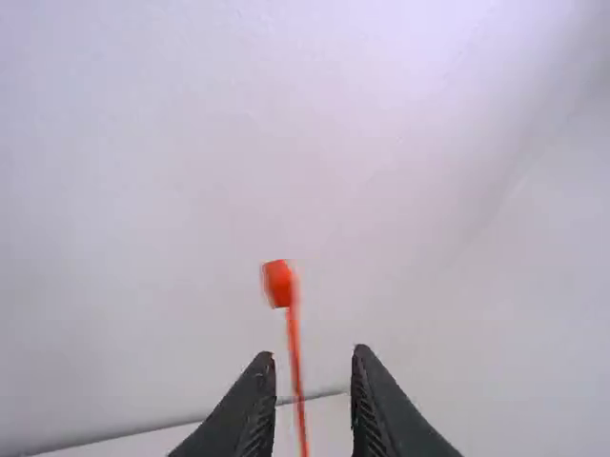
the wall @ <144, 143> distance to camera: 37.4 centimetres.
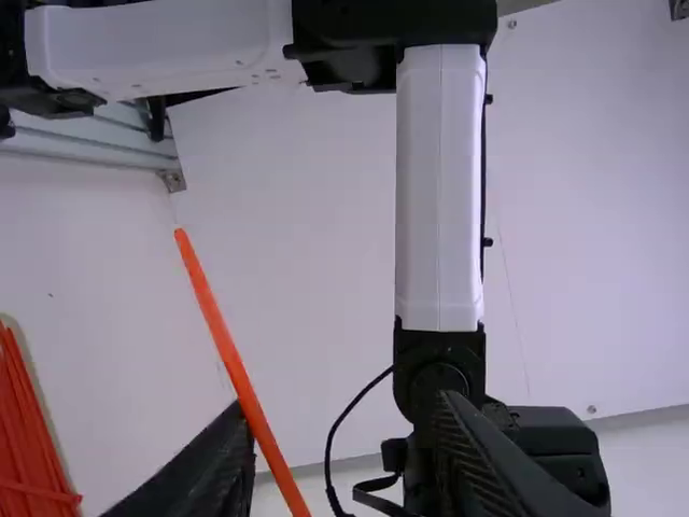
the surface at <466, 382> distance to camera: 25.3 centimetres.
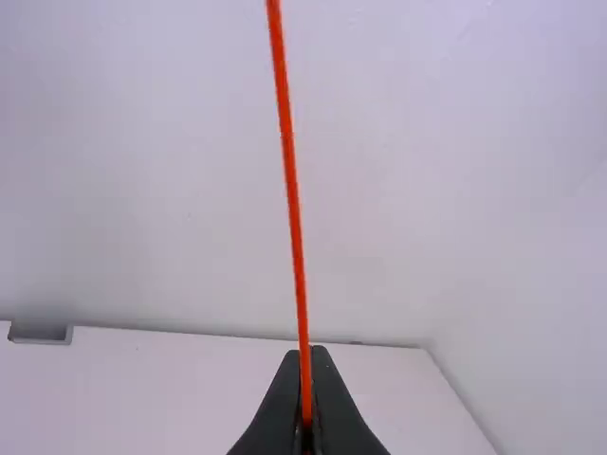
the surface at <279, 144> distance to camera: 46.1 centimetres.
